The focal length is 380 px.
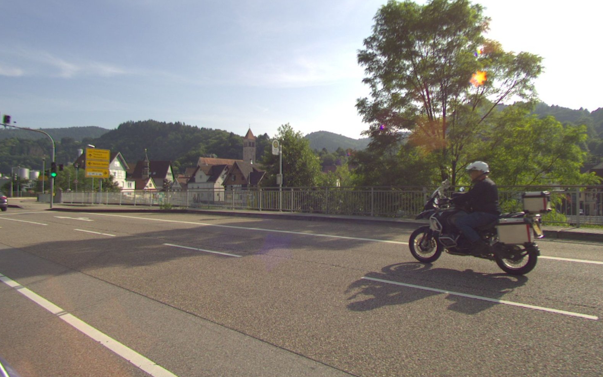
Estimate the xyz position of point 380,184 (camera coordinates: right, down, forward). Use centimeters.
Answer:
(344, -16, 1653)

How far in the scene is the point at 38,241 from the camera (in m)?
11.0

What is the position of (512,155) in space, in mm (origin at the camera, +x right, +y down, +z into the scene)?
(8868, -1336, 15886)

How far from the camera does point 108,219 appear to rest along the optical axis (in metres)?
17.9

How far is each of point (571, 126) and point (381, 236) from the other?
994cm

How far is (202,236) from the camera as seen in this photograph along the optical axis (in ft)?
36.7

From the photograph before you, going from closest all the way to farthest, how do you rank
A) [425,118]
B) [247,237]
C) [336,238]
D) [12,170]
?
[336,238]
[247,237]
[425,118]
[12,170]

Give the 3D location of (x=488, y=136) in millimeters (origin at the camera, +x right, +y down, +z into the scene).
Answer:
(8910, -2423, 18039)

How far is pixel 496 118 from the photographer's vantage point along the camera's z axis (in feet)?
64.7

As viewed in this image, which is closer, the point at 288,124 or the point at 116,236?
the point at 116,236

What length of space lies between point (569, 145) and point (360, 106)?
8823 mm

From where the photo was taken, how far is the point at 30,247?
9693 millimetres

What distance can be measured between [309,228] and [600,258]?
28.5 feet

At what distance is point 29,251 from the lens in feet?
30.2

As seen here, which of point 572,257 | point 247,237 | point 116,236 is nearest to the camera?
point 572,257

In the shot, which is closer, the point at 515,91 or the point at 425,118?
the point at 515,91

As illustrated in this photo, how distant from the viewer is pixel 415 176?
15.4 metres

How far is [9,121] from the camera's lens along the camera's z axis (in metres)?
27.2

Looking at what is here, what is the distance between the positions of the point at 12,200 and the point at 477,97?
28.9m

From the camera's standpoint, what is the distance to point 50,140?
2951cm

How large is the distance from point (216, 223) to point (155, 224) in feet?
8.00

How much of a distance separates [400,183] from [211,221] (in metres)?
8.18
